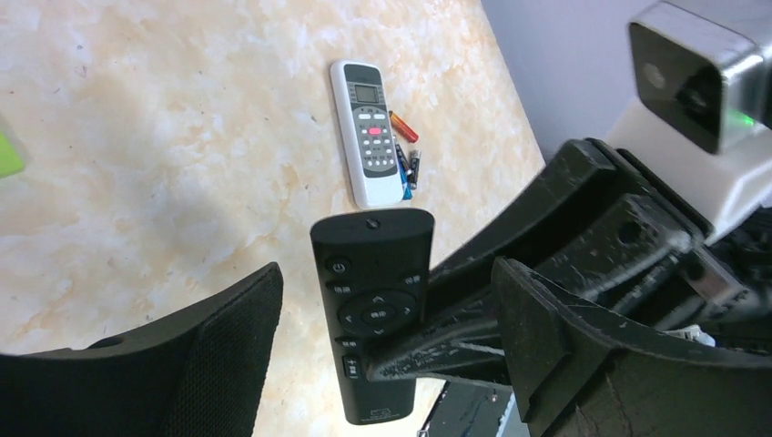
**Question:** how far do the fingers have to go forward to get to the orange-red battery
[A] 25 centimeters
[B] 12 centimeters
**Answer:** [A] 25 centimeters

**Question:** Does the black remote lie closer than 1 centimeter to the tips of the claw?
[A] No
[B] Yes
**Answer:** [A] No

